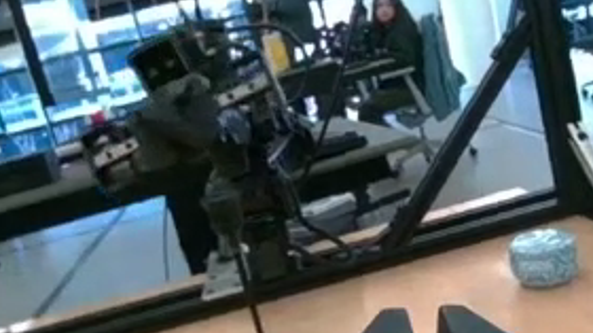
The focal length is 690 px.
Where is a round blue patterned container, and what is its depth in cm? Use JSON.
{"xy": [545, 266], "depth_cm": 61.6}
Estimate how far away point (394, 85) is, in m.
3.683
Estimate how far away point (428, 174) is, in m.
0.772
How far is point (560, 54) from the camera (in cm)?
76.1
